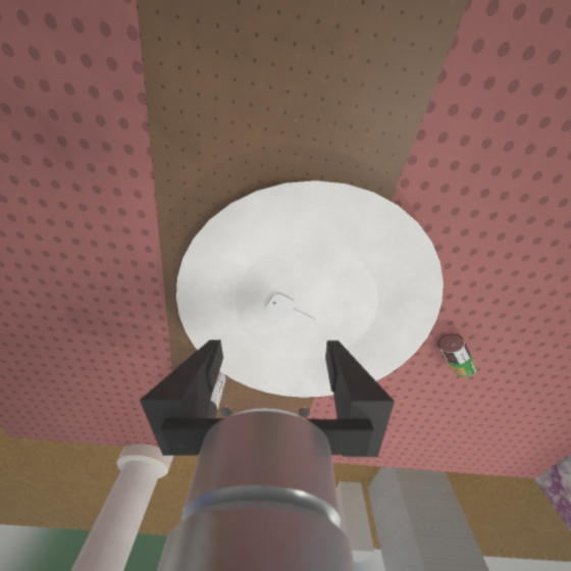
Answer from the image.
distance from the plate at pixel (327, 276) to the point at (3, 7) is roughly 0.294 metres
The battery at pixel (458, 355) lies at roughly 0.276 metres from the camera.
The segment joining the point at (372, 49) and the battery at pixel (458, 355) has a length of 0.291 metres.
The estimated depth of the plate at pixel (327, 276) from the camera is 0.252 metres.
